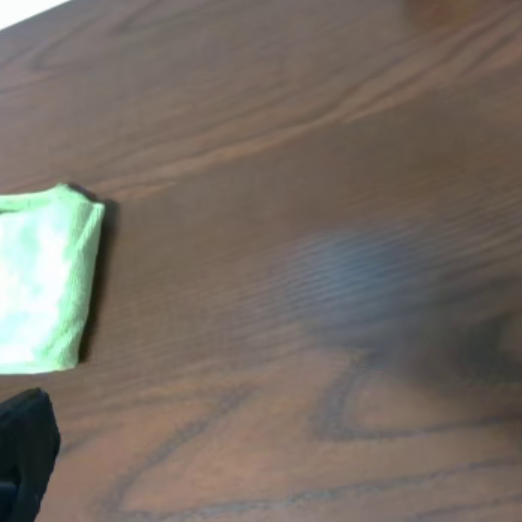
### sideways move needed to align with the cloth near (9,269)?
204 mm left

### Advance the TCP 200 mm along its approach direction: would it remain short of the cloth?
Yes

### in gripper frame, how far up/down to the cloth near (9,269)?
90 mm down

